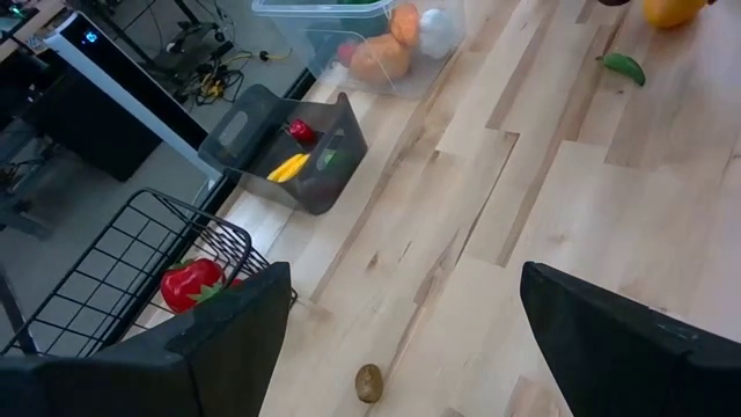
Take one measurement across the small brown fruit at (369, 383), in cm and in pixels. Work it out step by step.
True size ≈ 2.5 cm
Edges: (354, 383), (383, 383)
Size in pixels = 383 − 354 = 29 px
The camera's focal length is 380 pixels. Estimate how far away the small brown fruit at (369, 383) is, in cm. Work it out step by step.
Distance = focal length × true size / size in pixels = 380 × 2.5 / 29 = 32.8 cm
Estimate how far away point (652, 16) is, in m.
0.398
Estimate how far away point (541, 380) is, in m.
0.287
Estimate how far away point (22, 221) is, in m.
2.553
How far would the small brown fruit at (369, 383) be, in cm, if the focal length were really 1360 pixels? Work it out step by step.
Distance = focal length × true size / size in pixels = 1360 × 2.5 / 29 = 117.2 cm
